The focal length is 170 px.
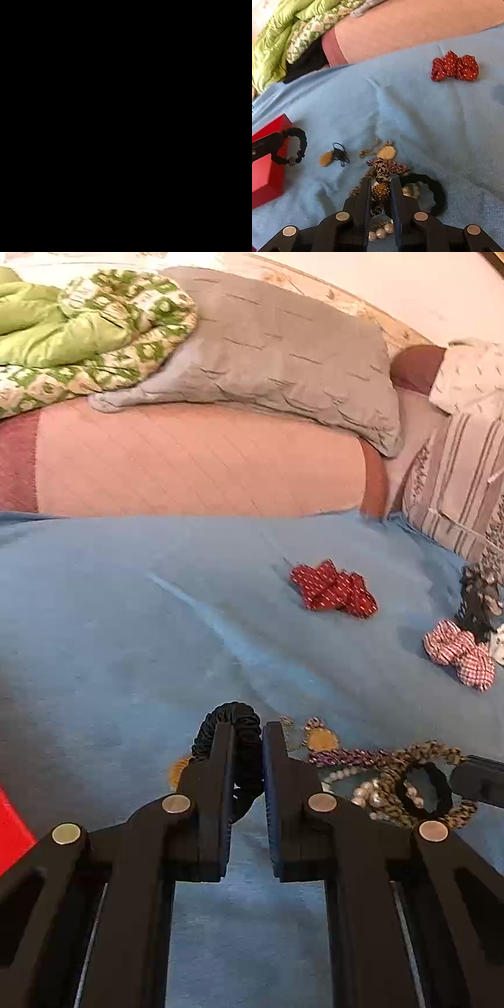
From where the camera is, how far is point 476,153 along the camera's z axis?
0.549ft

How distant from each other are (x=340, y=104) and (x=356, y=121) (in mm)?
92

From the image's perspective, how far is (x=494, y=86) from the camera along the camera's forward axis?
23.0 centimetres

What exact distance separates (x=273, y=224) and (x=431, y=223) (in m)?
0.24

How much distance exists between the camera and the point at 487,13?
396mm

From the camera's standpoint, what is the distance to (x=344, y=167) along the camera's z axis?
231mm

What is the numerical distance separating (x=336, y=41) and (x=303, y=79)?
19.6 centimetres

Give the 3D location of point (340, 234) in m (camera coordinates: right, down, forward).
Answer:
(-0.017, 0.048, 0.065)

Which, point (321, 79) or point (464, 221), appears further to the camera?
point (321, 79)

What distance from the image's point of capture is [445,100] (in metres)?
0.25

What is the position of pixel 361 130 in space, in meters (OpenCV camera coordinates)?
(-0.026, 0.007, 0.278)

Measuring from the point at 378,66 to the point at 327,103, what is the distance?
17.5 centimetres

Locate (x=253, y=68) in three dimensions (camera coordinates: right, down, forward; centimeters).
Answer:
(-66.7, -32.1, 71.5)

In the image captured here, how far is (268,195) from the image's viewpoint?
0.23m

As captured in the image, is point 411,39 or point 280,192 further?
point 411,39

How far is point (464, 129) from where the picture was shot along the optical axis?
0.20 m

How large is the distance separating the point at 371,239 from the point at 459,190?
9.6 cm

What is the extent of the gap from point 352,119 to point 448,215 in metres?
0.23

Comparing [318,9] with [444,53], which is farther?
[318,9]

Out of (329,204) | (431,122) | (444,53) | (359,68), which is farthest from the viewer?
(359,68)

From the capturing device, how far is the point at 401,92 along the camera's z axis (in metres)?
0.31

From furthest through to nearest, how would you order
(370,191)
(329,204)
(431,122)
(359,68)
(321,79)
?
(321,79), (359,68), (431,122), (329,204), (370,191)

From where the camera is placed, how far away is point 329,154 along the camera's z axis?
0.864 feet
